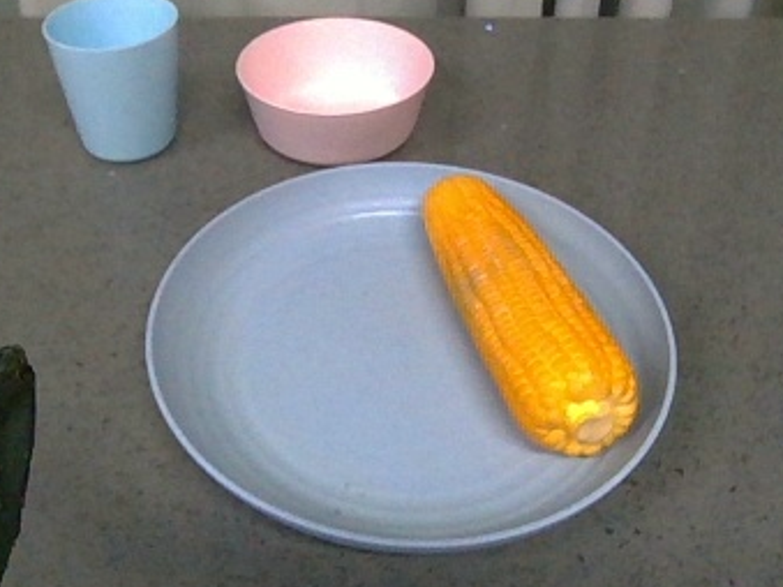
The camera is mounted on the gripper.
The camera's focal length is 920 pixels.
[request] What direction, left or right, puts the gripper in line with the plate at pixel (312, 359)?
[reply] Left
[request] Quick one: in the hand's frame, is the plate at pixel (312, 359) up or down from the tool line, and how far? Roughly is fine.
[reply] Down: 21 cm
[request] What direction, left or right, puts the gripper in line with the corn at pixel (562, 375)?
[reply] Right
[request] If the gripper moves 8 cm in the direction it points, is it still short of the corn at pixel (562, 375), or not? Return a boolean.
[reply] True
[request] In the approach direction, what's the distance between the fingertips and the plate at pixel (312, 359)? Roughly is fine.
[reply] About 23 cm
